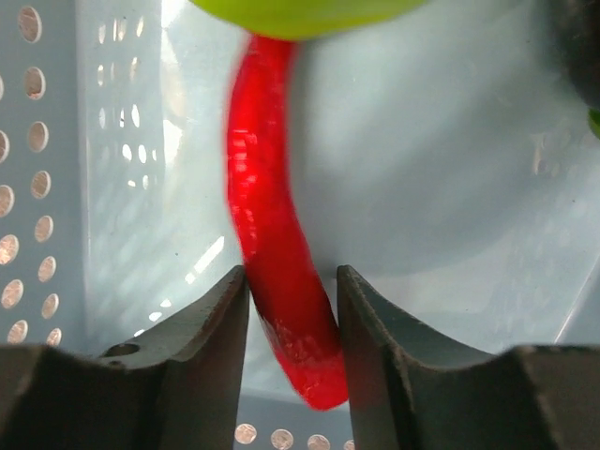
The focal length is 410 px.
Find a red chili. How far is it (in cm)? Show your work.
Pixel: (292, 302)
Edges: (250, 41), (303, 398)
Apparent span = √((303 - 250)² + (398 - 41)²) = 361 px
Physical span ≈ 11.8 cm
Distance from the camera = focal length · physical span / apparent span = 410 · 11.8 / 361 = 13.4 cm
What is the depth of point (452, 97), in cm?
12.7
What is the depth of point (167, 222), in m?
0.148
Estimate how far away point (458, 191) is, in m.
0.139
